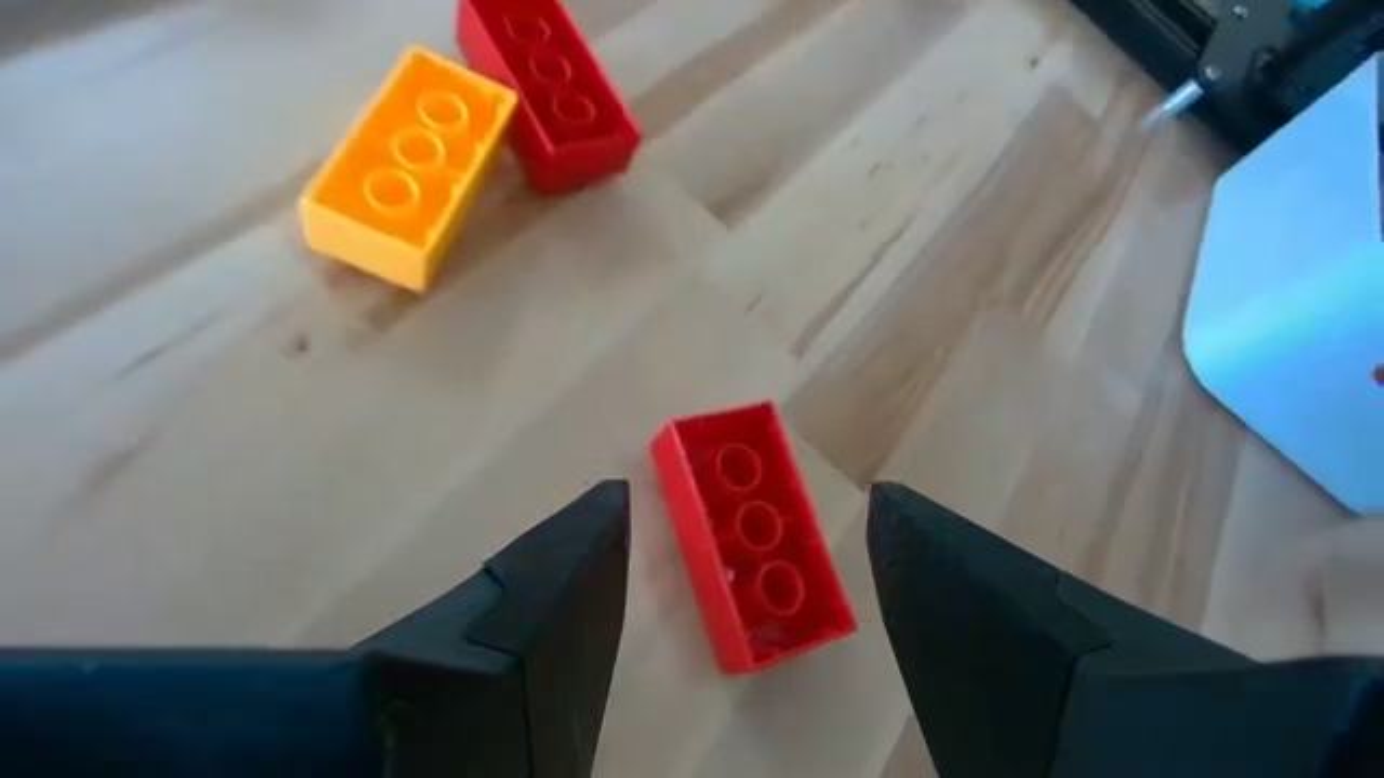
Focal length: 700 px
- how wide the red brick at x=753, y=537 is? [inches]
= 1.4
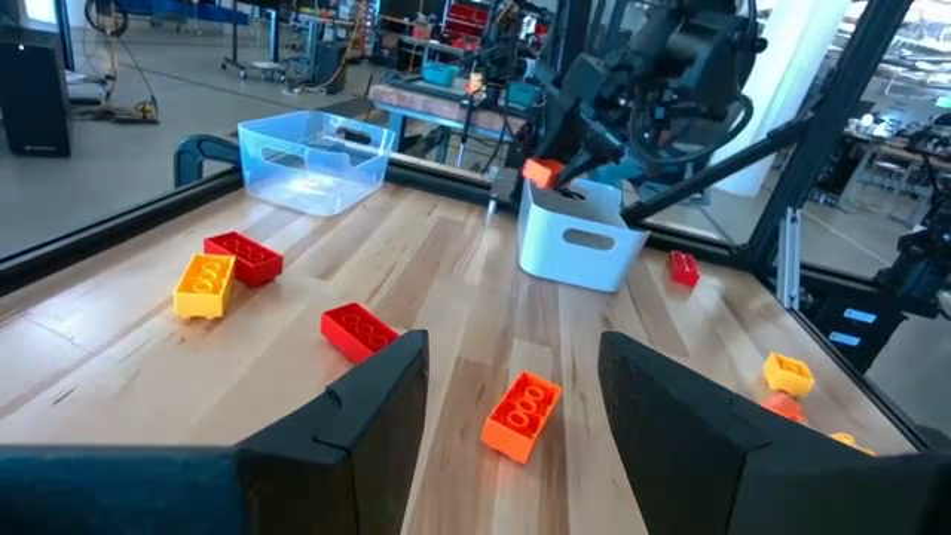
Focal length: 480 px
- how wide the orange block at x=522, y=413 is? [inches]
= 1.3
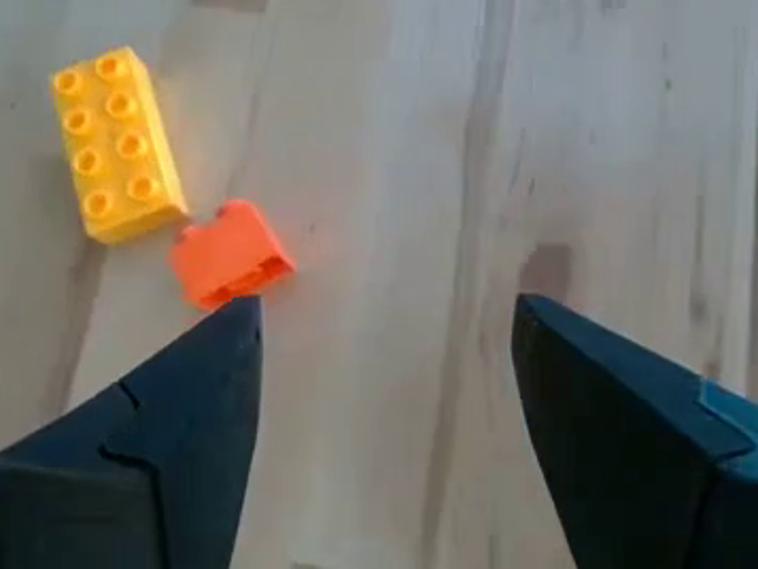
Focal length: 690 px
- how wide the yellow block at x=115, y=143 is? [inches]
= 1.3
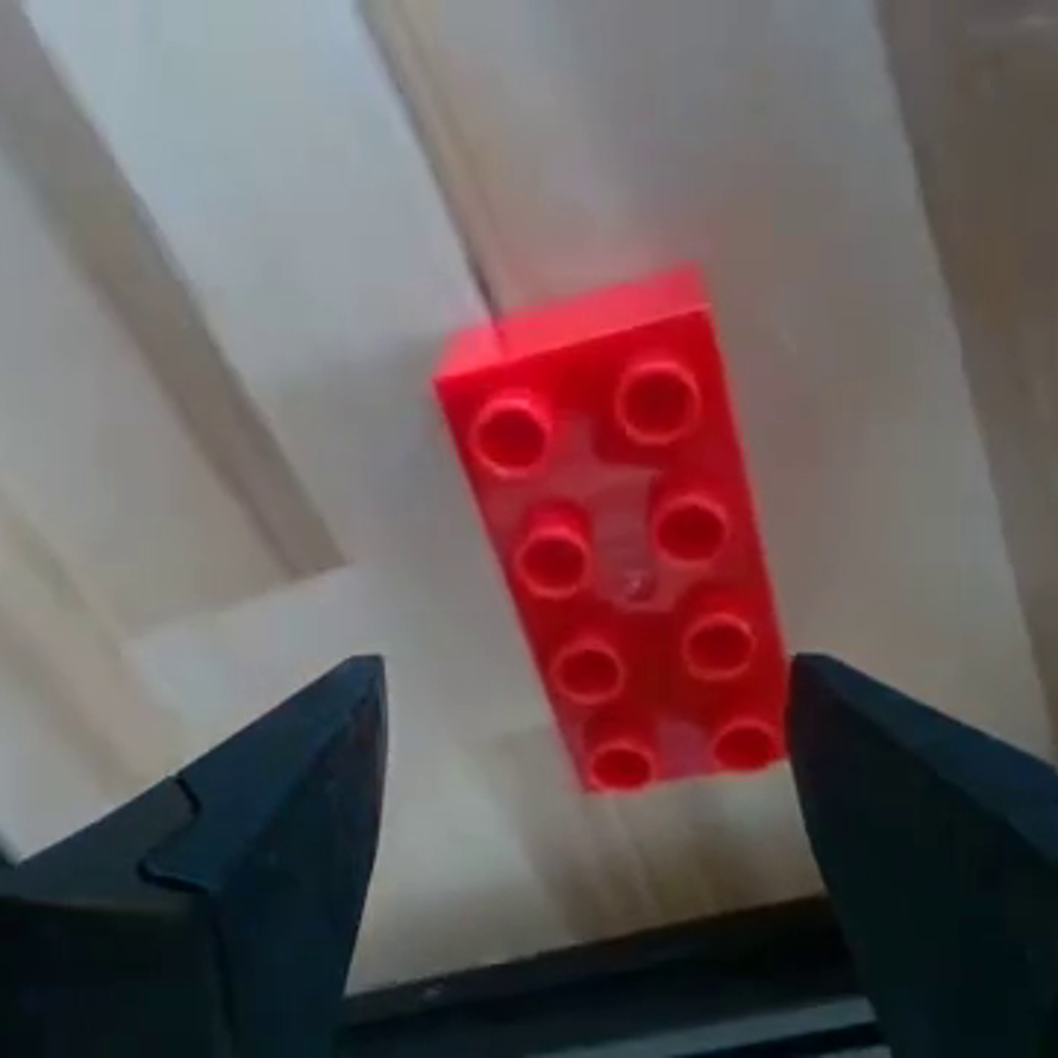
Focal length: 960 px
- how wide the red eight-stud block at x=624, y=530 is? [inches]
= 1.2
